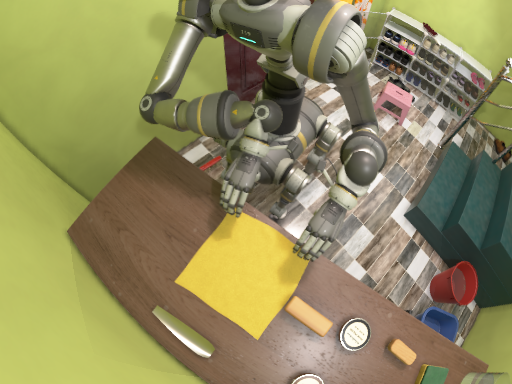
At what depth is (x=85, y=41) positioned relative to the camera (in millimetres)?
657

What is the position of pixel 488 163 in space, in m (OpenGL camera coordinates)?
(1.870, 0.229, -1.271)

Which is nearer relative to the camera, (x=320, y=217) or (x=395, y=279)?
(x=320, y=217)

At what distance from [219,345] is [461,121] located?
7.367 feet

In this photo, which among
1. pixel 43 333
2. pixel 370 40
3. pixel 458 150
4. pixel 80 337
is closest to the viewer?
pixel 43 333

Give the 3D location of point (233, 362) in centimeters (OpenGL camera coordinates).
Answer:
(-5.1, -38.7, -44.7)

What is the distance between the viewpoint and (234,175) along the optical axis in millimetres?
496

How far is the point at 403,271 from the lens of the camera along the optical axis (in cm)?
129.4

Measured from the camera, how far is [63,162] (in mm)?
969

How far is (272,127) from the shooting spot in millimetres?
488

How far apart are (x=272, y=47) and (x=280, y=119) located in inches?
7.01

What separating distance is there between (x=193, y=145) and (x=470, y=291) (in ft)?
7.164

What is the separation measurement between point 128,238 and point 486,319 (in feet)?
7.187

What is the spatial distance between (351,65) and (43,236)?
78.4cm

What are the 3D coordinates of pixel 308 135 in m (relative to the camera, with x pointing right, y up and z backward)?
(0.241, 0.260, -1.063)

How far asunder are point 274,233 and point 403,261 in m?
1.235

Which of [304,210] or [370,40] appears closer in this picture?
[304,210]

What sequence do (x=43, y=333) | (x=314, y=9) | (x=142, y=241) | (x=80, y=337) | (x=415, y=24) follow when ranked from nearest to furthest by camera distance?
(x=43, y=333) → (x=80, y=337) → (x=314, y=9) → (x=142, y=241) → (x=415, y=24)

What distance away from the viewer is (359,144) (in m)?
0.508

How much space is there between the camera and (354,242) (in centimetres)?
138.3

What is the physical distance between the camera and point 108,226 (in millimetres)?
578

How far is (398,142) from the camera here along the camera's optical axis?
5.726ft

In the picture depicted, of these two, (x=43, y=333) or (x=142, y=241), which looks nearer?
(x=43, y=333)
